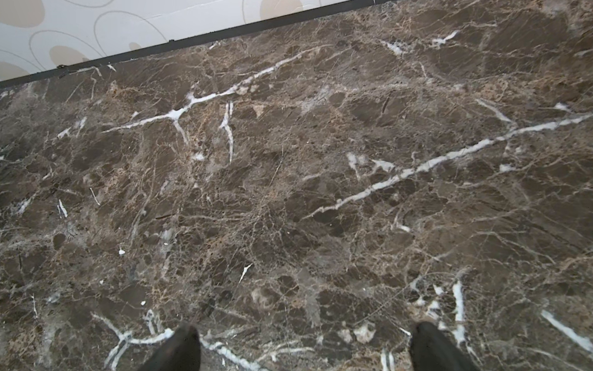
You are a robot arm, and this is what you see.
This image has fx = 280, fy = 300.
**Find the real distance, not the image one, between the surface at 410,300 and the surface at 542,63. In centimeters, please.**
23.1 centimeters

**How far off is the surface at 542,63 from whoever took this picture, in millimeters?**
242 millimeters

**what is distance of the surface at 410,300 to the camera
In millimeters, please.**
213 millimeters

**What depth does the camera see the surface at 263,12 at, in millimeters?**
366 millimeters

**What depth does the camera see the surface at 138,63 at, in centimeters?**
37.6 centimeters

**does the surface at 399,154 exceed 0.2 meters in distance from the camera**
yes

